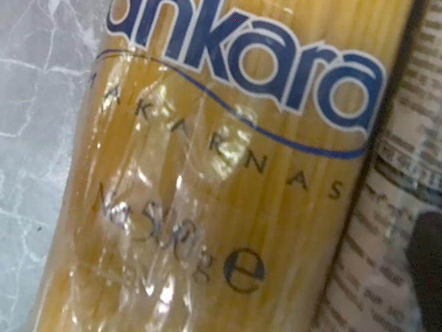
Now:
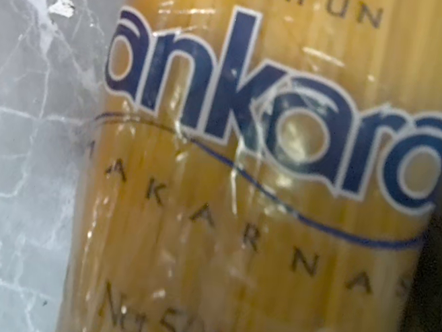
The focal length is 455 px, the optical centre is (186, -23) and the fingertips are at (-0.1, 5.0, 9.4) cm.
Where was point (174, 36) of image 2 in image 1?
out of view
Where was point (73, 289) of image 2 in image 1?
[72, 194]
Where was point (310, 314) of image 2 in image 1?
[259, 203]
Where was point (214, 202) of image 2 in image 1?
[189, 116]
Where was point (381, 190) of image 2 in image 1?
[316, 108]
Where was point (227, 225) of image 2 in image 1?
[198, 134]
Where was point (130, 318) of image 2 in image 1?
[118, 211]
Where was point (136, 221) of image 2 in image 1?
[127, 132]
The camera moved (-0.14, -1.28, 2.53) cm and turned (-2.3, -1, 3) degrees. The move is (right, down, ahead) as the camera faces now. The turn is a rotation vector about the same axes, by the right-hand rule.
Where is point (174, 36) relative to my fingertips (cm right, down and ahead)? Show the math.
Same point in image 1: out of view, so can't triangulate
Estimated depth ≈ 9.1 cm
Right of the camera = (x − centre x) × depth / focal length = (174 − 186) × 9.1 / 455 = -0.2 cm
Down from the camera = (y − centre y) × depth / focal length = (36 − (-23)) × 9.1 / 455 = 1.2 cm
From the fingertips = (right, down, depth) − fingertips = (-0.2, 1.2, 9.1) − (-0.1, 5.0, 9.4) = (-0.1, -3.8, -0.3) cm
Between the fingers? no
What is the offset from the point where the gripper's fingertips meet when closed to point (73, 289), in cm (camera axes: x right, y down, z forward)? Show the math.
Same point in image 1: (72, 194)
Lens distortion: small
Without the rotation = (72, 194) rotated by (2.3, 1, -3) degrees = (93, 176)
Shift in y = 176 − 289 = -113 px
Pixels from centre = 176 − (-23) = 199 px
Depth = (focal length × move down − pixels from centre × move ahead) / shift = (455 × (-1.28) − 199 × 2.53) / (-113) = (-582.4 − 503.47) / (-113) = -1085.87 / (-113) = 9.6 cm
Right of the camera ≈ -2.4 cm
Down from the camera ≈ 6.1 cm
From the fingertips = (right, down, depth) − fingertips = (-2.4, 6.1, 9.6) − (-0.1, 5.0, 9.4) = (-2.3, 1.1, 0.2) cm
Between the fingers? maybe
